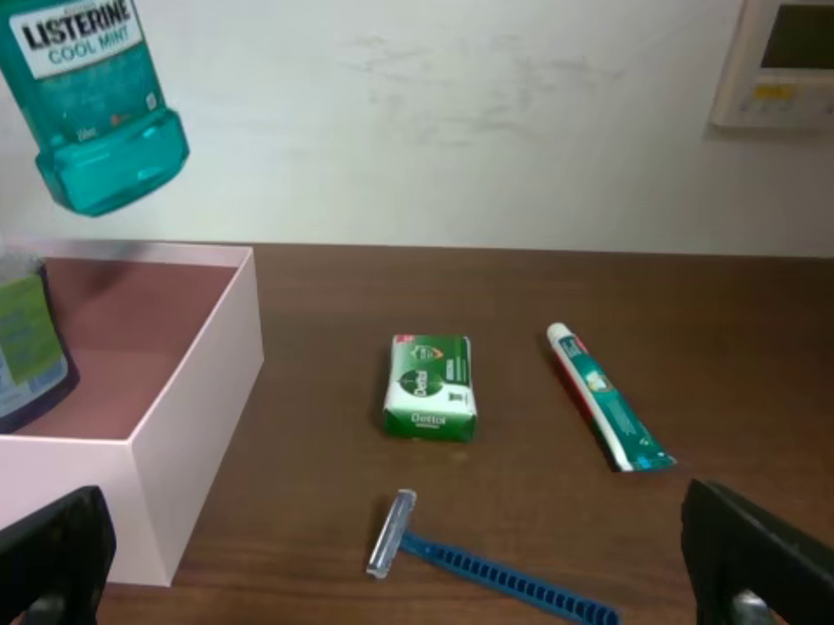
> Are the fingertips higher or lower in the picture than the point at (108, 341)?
The fingertips are lower in the picture.
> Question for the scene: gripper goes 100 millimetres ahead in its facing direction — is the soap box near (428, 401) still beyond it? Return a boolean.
true
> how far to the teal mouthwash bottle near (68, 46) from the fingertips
The fingertips are 241 millimetres from the teal mouthwash bottle near (68, 46).
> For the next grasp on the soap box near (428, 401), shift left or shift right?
Right, as far as I can tell.
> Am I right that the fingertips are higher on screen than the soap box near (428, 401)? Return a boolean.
False.
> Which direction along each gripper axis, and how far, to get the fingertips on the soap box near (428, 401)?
The hand-frame displacement from the fingertips to the soap box near (428, 401) is 26 millimetres right, 123 millimetres down and 220 millimetres forward.
